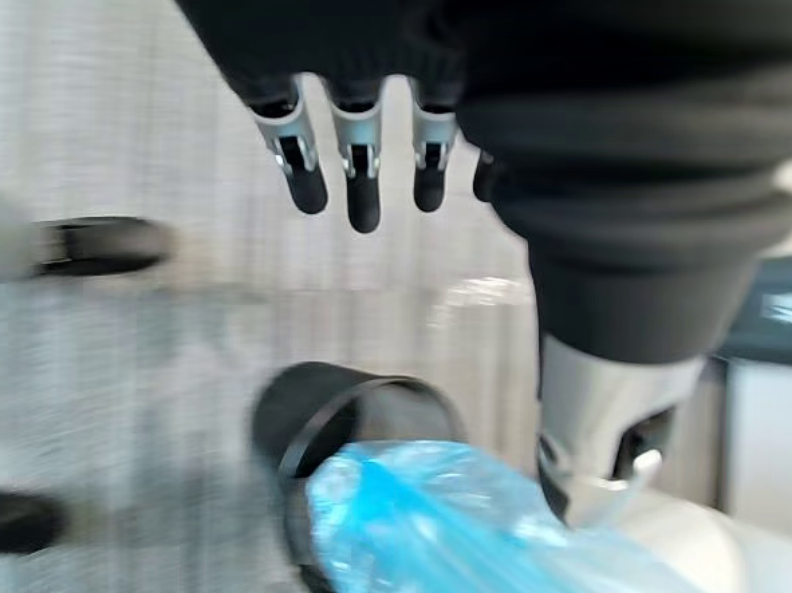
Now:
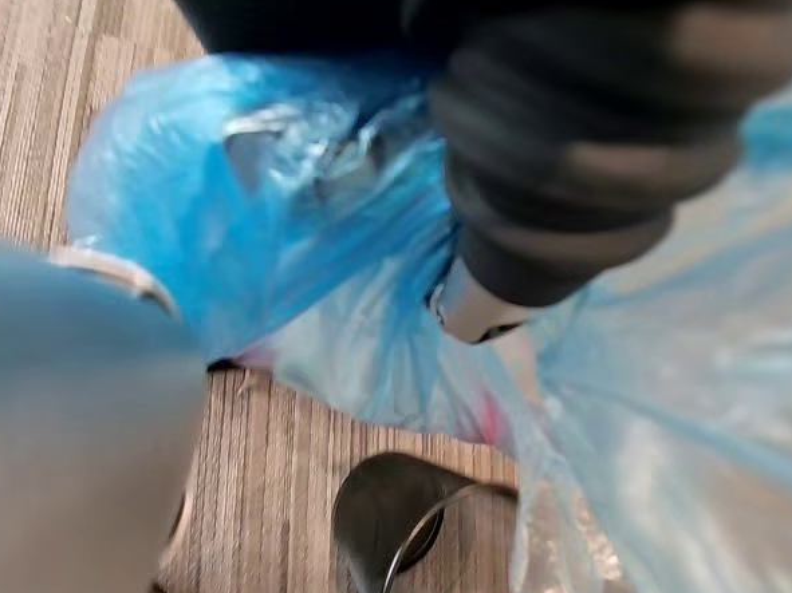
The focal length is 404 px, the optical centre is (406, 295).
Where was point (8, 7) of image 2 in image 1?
out of view
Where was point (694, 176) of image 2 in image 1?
on the gripper
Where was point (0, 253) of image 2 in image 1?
out of view
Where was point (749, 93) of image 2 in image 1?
on the gripper
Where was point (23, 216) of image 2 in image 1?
out of view
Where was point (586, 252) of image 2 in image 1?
on the gripper
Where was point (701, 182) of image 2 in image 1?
on the gripper
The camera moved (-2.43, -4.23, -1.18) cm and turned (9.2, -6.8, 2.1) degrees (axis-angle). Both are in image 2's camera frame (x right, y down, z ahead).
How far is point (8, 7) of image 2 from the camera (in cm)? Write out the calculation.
Same point in image 1: out of view, so can't triangulate
Depth ≈ 50.3 cm
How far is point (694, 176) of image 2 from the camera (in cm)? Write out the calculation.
Same point in image 1: it moves with the camera, so can't triangulate
Depth ≈ 4.7 cm
